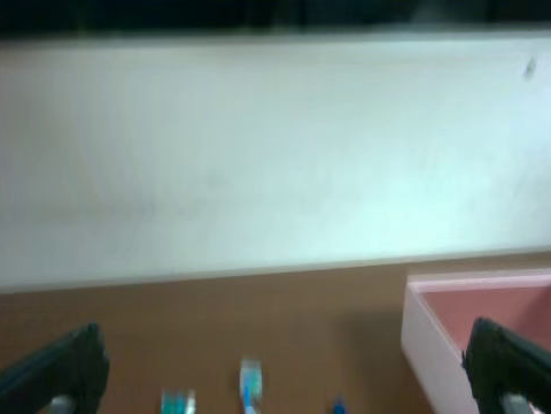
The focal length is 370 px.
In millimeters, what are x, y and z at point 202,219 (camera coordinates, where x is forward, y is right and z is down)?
(643, -124, 21)

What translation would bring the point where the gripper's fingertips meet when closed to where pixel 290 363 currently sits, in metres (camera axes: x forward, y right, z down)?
(0.350, 0.016, 0.154)

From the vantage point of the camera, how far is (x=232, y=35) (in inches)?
22.08

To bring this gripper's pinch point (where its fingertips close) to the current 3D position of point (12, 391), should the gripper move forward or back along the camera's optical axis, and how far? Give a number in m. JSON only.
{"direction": "back", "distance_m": 0.030}

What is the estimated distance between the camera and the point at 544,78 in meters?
0.604

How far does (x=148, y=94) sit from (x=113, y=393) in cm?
40.6

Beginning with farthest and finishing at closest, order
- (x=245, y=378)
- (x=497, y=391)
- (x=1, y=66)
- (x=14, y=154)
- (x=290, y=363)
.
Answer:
(x=14, y=154) > (x=1, y=66) > (x=290, y=363) > (x=245, y=378) > (x=497, y=391)

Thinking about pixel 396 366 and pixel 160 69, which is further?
pixel 160 69

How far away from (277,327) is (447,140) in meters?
0.420

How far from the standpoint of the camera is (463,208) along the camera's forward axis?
0.673 metres

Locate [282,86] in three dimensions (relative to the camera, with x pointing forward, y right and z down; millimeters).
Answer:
(581, 12, -187)

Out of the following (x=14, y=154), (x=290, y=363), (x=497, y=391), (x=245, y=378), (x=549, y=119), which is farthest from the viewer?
(x=549, y=119)

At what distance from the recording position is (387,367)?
16.94 inches

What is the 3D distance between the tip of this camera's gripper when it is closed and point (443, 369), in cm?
31.8

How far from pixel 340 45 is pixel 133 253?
0.484m

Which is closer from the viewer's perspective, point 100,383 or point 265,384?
point 100,383

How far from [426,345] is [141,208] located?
0.475 meters

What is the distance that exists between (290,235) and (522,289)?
0.359 m

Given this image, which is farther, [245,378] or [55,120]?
[55,120]

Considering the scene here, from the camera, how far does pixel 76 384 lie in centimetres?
8.3

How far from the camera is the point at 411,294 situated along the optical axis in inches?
16.66

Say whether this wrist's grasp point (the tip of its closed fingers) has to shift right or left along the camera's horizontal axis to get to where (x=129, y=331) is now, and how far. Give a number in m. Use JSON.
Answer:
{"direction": "left", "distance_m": 0.205}

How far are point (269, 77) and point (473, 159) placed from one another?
383mm

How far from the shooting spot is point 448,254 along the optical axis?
2.297 feet

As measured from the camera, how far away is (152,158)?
60.3cm

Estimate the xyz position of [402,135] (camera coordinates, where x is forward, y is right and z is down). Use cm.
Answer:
(61.9, 21.4, -12.1)

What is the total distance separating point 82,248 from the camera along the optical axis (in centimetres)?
64.6
